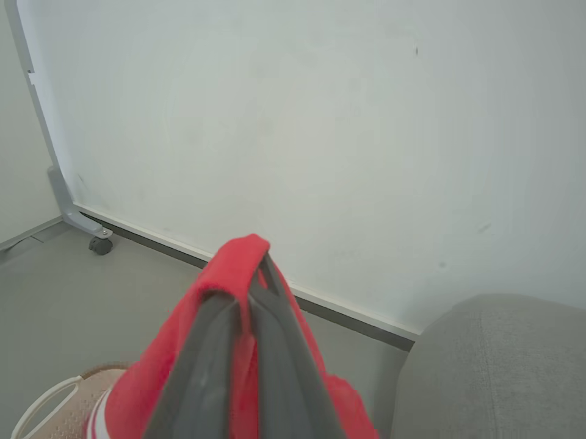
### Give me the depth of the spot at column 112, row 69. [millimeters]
662

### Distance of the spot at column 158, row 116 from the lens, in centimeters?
67.1

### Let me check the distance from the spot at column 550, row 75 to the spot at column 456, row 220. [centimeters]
22.9

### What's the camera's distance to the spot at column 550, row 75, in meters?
0.409

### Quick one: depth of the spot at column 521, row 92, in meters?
0.429

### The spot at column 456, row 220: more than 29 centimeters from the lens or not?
yes

